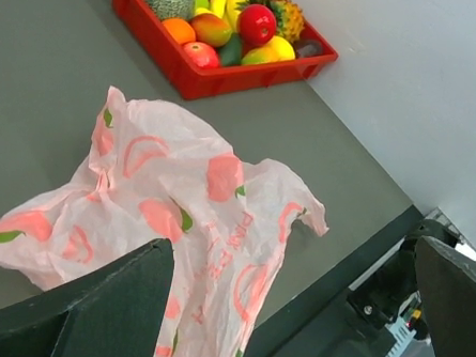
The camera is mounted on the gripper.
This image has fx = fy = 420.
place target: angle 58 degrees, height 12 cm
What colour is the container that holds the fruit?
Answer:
Red
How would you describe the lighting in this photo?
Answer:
The lighting is fairly bright and even, with only soft shadows.
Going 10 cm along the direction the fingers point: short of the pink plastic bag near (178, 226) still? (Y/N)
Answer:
Y
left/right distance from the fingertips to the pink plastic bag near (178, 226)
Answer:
Left: 12.2 cm
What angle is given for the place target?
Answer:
58 degrees
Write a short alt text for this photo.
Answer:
A crumpled, fruit-patterned plastic bag lies on a grey surface near a container of colourful fruit.
